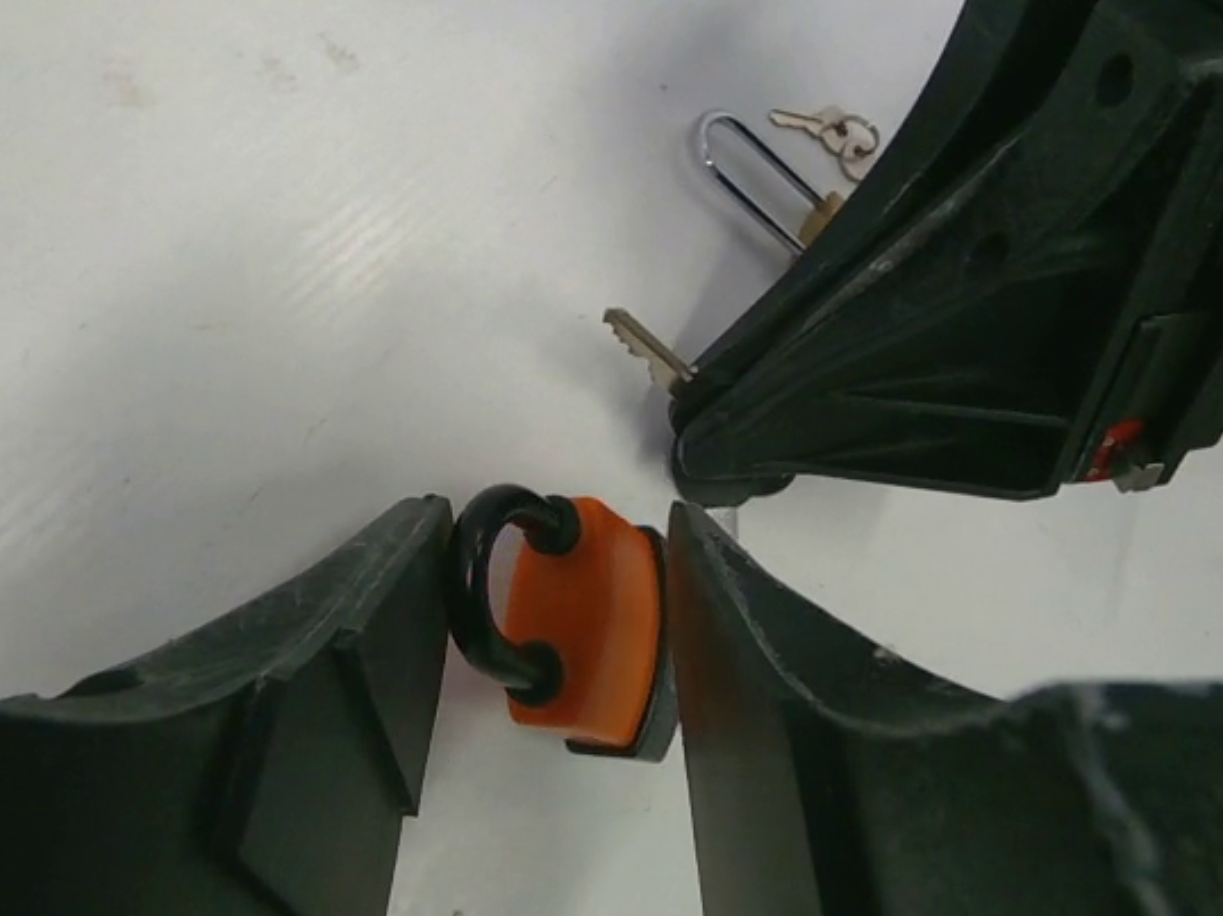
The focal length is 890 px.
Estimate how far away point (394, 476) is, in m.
0.18
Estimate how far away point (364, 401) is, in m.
0.18
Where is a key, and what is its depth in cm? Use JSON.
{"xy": [669, 369], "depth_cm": 20.4}
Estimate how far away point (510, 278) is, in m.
0.21
